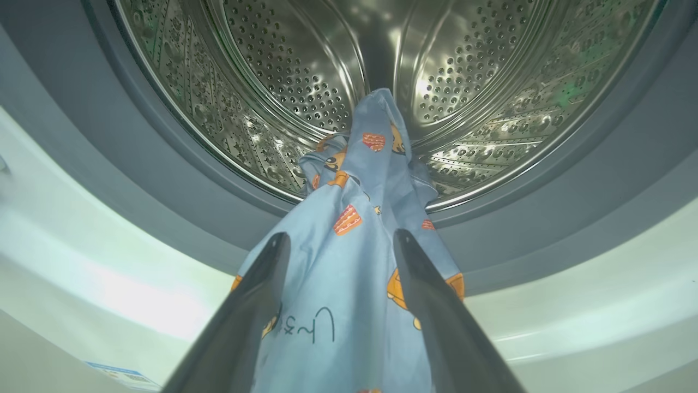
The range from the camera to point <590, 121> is 15.6 cm.
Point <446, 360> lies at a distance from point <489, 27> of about 44.9 cm.
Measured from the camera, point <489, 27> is 36.6 cm away.
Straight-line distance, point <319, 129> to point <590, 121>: 38.2 cm.
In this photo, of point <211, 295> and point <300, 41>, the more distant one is point <300, 41>.
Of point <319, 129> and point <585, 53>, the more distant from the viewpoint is point <319, 129>.
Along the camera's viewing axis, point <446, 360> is 5.9 cm out.
